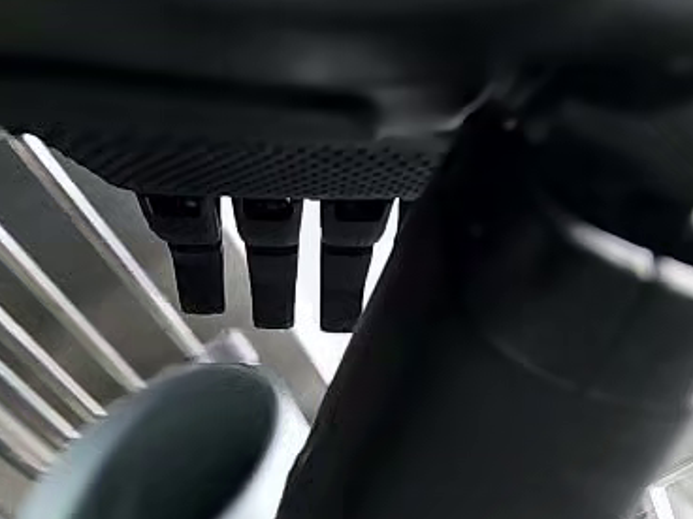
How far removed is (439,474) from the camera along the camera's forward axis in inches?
2.08

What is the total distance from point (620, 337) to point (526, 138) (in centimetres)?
1.8

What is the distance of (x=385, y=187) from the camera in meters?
0.079

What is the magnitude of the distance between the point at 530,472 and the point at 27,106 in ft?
0.193

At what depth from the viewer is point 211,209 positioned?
0.131 metres

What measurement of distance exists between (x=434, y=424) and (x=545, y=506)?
0.014m

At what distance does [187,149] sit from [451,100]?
0.114ft

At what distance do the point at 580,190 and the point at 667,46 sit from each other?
1.1cm

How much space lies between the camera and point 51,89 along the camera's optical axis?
52 mm

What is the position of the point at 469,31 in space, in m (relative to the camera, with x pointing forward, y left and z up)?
(0.045, -0.009, 0.016)

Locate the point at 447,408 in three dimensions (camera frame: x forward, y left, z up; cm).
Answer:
(5.1, -0.9, -1.4)

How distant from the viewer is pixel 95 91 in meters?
0.052

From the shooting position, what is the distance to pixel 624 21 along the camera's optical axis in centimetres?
4.4

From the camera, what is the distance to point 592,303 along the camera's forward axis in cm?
4.7

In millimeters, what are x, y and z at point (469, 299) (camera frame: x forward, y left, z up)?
(49, -11, -4)

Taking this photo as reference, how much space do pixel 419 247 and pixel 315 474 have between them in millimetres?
28

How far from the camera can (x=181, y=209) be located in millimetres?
127

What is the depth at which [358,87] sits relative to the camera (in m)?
0.050
